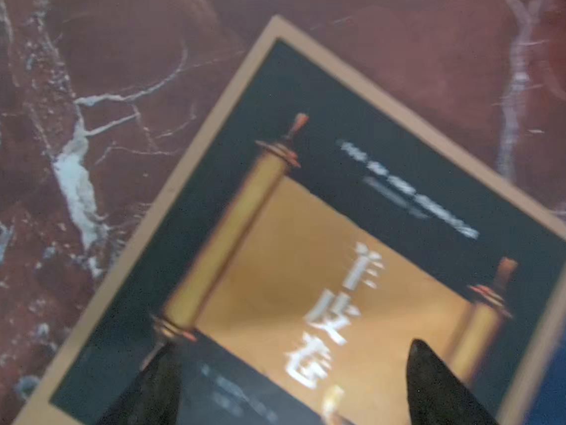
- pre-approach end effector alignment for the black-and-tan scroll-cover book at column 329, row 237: 1.3 centimeters right, 1.3 centimeters up
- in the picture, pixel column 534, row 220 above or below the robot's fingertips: above
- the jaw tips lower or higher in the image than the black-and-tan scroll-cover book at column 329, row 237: lower
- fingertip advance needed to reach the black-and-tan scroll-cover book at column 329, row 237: 3.2 centimeters
